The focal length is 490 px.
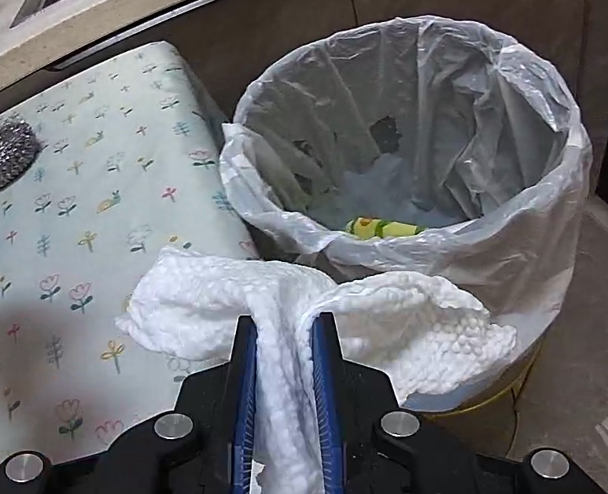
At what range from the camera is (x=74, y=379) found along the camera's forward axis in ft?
0.754

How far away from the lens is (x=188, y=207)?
29.7cm

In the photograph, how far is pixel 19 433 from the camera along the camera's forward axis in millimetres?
213

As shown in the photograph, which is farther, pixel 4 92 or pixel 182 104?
pixel 4 92

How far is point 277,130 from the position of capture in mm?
390

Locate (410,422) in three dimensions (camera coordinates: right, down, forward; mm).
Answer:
(18, 30, 78)

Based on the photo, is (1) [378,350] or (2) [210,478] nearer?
(2) [210,478]

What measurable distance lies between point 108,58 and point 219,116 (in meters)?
0.158

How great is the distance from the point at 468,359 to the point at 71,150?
1.209 feet

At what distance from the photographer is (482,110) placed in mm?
400

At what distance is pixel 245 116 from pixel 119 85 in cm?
18.8

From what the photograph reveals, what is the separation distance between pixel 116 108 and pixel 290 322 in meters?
0.372

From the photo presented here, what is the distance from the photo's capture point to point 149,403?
0.702 feet

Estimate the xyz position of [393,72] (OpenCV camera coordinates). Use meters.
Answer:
(0.082, -0.157, 0.419)

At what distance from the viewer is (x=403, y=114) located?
1.499 ft

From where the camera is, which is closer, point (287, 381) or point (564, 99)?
point (287, 381)

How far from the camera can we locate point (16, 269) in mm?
298

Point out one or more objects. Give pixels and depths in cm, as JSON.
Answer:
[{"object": "lined bin", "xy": [410, 156], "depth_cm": 49.5}, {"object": "white paper towel", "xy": [308, 313], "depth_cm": 12.1}]
